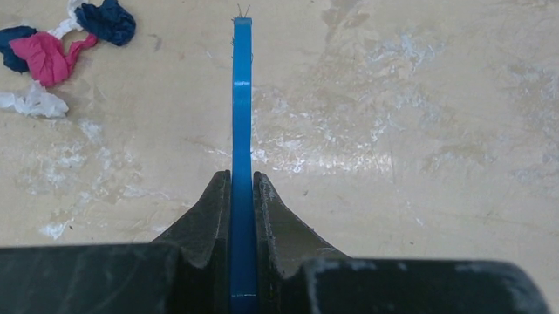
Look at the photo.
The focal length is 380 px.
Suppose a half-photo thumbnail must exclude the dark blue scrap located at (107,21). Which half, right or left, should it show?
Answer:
right
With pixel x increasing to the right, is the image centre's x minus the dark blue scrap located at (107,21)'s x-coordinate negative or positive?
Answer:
positive
